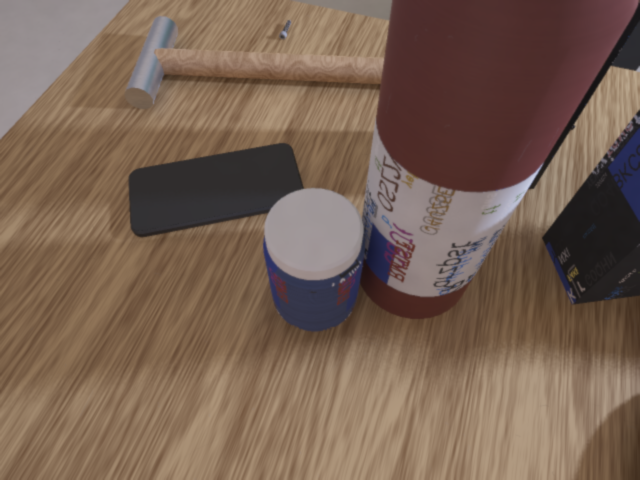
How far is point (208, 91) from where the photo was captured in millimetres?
481

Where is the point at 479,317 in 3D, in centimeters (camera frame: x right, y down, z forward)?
(11.9, 5.8, 35.5)

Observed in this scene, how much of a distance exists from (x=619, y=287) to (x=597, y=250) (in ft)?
0.141

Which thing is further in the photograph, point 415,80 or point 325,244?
point 325,244

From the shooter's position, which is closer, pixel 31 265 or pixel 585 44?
pixel 585 44

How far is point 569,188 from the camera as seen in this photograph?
418mm

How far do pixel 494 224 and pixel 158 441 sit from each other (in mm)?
248

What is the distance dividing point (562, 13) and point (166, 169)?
0.340 meters

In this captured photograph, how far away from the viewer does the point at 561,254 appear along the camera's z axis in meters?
0.365

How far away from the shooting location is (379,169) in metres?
0.252

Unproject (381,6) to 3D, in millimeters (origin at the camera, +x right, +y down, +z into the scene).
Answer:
(251, -955, 1949)

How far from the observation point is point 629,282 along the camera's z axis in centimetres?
33.6

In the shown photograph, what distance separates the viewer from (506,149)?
19.7 cm

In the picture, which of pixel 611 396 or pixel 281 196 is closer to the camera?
pixel 611 396

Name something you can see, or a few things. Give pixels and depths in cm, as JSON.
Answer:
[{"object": "phone", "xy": [211, 189], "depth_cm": 40.6}]

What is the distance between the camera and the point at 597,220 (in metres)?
0.319

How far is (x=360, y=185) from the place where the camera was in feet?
1.375

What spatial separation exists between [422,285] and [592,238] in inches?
4.96
